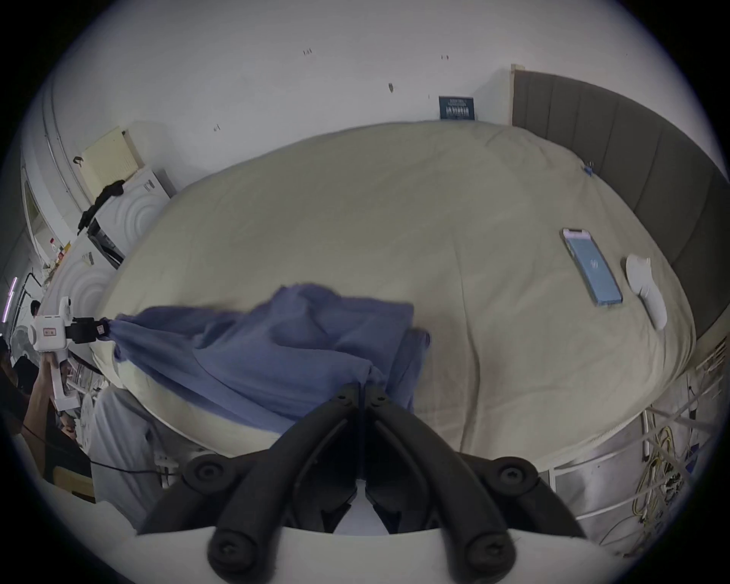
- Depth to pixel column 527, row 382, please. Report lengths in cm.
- Approximately 15.5 cm.
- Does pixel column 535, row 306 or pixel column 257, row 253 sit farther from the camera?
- Pixel column 257, row 253, I'd say.
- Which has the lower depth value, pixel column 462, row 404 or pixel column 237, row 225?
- Pixel column 462, row 404 is the nearer one.
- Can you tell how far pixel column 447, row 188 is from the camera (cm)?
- Pixel column 447, row 188 sits about 34.6 cm away.
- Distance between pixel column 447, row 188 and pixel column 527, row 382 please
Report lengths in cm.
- It's about 33.5 cm.
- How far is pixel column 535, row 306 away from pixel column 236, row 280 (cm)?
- roughly 41.3 cm
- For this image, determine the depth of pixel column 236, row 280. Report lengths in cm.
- Looks like 30.5 cm.
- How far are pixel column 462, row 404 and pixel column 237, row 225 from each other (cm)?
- I get 51.3 cm.
